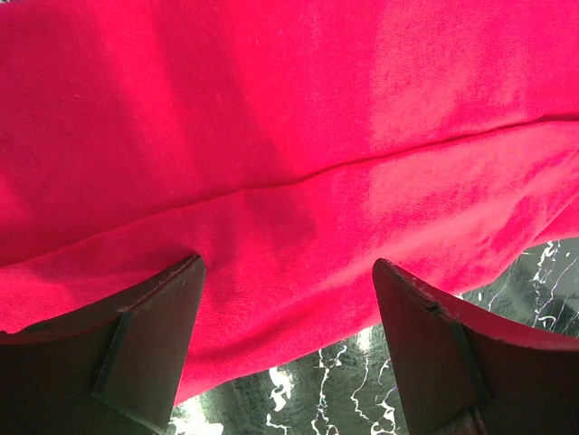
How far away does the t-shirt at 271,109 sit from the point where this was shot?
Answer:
Around 13.4cm
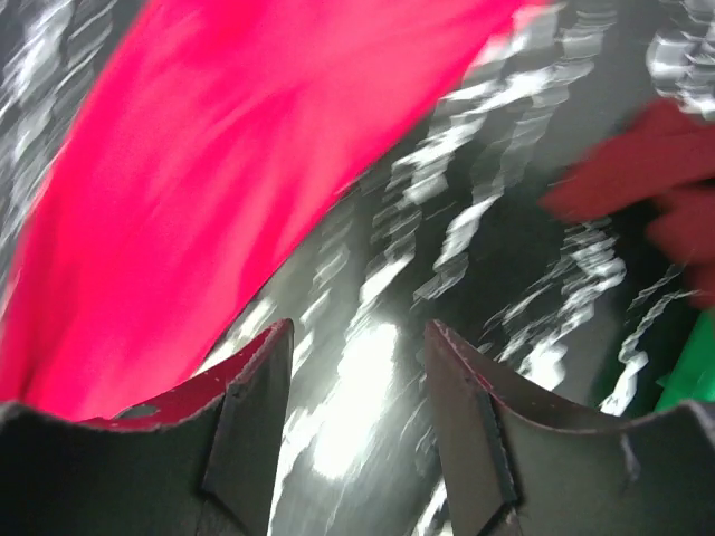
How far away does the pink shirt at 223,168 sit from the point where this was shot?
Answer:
Around 30.6cm
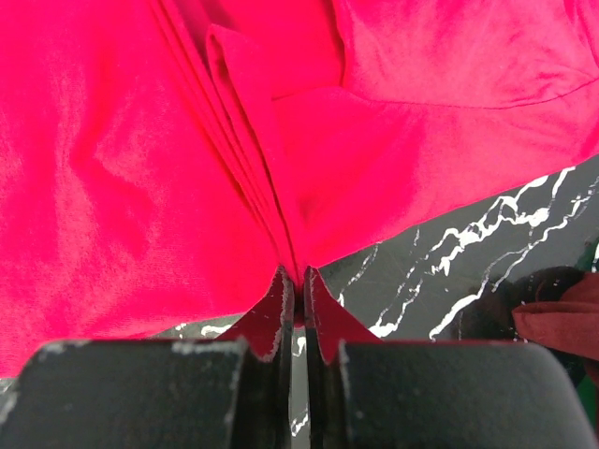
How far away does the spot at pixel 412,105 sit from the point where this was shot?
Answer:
Around 21.7cm
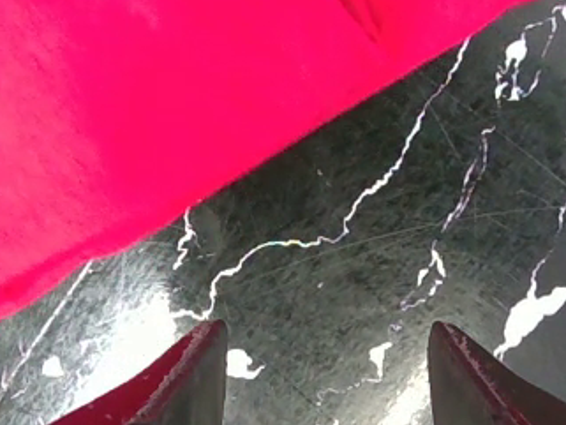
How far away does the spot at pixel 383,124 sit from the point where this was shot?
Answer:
Around 21.1cm
